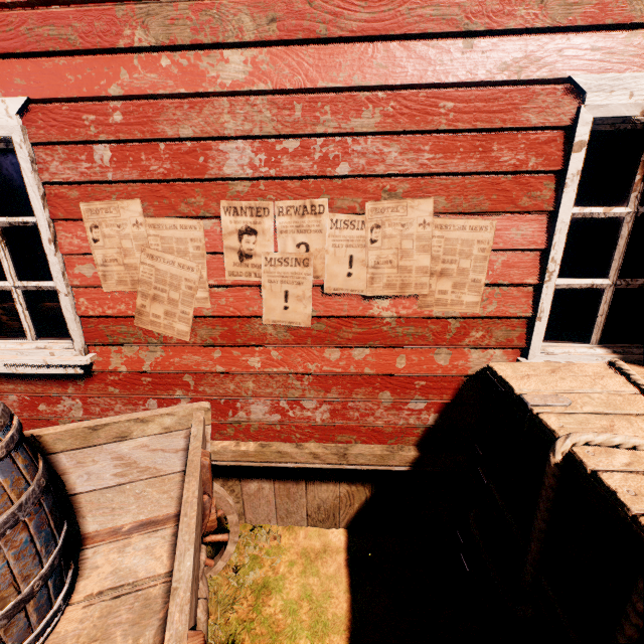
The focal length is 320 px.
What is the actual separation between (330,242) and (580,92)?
1498mm

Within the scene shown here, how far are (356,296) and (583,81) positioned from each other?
5.22 ft

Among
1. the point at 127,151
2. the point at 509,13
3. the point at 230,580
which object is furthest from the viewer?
the point at 230,580

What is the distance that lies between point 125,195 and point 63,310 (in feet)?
3.01

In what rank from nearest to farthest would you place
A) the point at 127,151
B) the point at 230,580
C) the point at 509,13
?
the point at 509,13, the point at 127,151, the point at 230,580

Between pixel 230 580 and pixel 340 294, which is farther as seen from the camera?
pixel 230 580

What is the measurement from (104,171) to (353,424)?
2315 millimetres

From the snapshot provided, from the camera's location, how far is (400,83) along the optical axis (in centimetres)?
169

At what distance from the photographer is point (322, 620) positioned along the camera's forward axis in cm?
226

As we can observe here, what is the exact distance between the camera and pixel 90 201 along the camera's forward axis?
6.50ft

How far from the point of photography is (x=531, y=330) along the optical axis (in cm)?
208

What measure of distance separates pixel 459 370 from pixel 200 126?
2.21m

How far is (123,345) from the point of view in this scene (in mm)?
2311

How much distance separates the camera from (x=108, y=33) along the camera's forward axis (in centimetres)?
170

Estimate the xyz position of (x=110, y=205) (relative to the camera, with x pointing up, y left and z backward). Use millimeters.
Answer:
(715, 1303, -1980)

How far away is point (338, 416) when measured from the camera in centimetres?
240

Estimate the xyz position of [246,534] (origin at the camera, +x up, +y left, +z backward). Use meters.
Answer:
(-1.90, 0.68, -2.87)

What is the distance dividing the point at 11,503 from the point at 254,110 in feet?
6.87

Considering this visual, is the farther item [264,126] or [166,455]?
[166,455]

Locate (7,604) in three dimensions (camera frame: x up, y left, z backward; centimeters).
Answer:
(-105, 117, -120)

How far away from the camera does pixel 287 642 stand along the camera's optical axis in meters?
2.15

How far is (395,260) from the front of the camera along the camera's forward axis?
197 cm

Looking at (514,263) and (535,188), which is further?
(514,263)
